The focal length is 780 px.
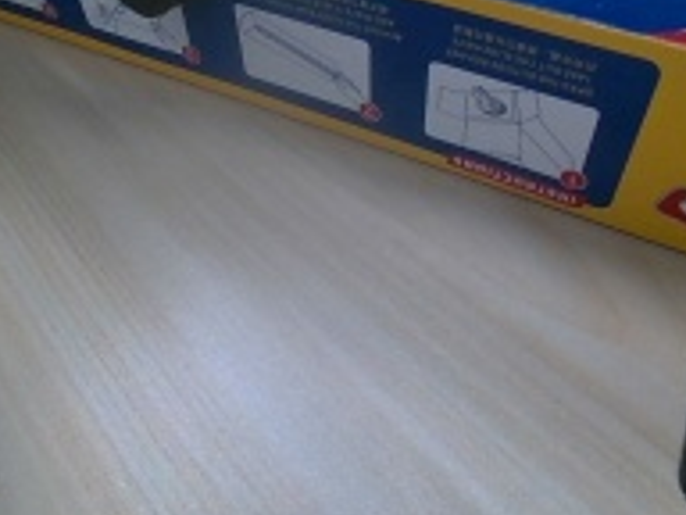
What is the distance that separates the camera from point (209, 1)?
0.197 metres

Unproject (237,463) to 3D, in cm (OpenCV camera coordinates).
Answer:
(-2.1, 4.1, 15.1)

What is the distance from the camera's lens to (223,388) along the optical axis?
162mm

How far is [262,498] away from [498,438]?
0.048 meters

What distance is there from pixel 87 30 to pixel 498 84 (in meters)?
0.126

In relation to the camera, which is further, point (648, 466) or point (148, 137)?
point (148, 137)

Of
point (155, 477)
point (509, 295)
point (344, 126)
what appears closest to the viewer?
point (155, 477)

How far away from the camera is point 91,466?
15.1cm

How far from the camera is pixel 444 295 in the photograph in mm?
176

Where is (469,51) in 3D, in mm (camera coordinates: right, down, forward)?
(26, -43, 170)

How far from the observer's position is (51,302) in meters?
0.177

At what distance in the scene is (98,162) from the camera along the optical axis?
0.205 metres

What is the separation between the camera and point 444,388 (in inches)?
6.35

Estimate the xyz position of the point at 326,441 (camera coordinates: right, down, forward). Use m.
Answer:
(-0.004, 0.037, 0.154)

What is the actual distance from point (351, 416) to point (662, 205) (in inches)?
3.16

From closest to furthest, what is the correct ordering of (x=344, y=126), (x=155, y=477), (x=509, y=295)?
(x=155, y=477) → (x=509, y=295) → (x=344, y=126)

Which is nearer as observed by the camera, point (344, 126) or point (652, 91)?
point (652, 91)

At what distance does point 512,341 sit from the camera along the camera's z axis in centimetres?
16.8

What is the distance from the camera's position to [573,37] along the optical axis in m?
0.157

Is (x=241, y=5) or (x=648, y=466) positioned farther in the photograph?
(x=241, y=5)

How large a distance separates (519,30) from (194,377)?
3.82 inches

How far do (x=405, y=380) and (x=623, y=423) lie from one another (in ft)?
0.140

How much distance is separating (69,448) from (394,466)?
0.066 meters
